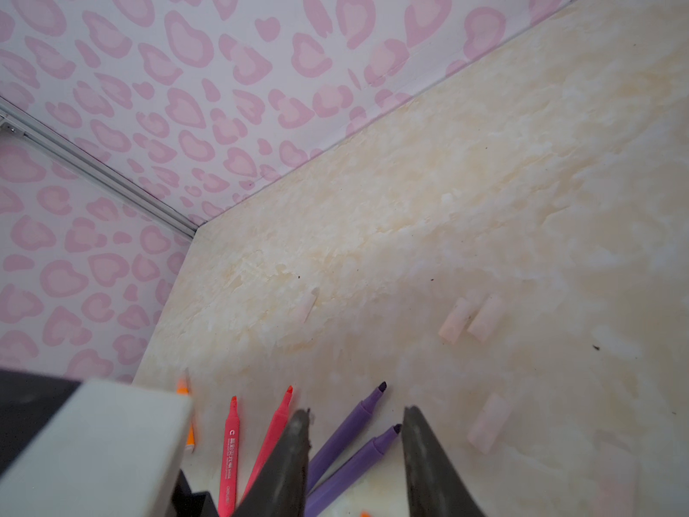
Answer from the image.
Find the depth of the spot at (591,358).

7.3 inches

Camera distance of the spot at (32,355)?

21.6 inches

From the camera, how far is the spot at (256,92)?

20.3 inches

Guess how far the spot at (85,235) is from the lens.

25.7 inches

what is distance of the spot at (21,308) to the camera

21.7 inches

